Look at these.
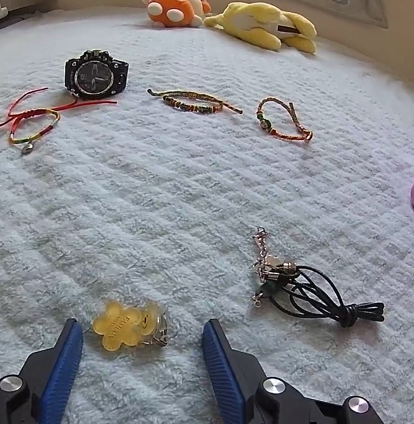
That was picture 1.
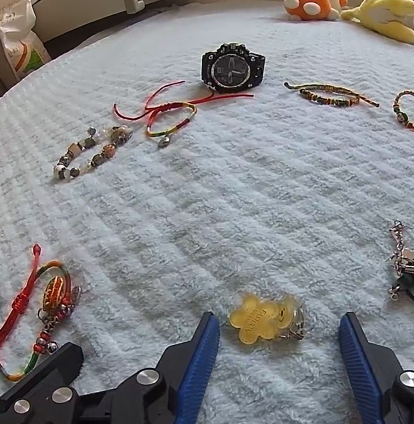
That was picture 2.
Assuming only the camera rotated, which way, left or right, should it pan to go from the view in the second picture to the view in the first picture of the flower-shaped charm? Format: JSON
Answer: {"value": "right"}
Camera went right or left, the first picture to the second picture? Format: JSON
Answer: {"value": "left"}
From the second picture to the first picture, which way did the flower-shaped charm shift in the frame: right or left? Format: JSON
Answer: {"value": "left"}
